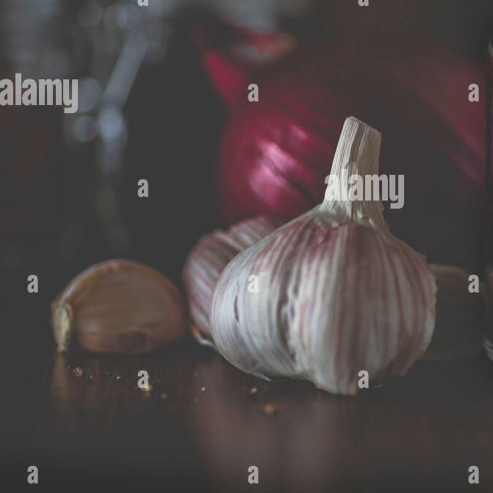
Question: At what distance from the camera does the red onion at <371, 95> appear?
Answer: ~54.1 cm

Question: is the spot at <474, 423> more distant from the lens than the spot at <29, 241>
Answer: no

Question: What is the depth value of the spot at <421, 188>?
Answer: ~54.0 cm

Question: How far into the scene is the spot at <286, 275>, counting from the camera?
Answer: ~48.3 cm

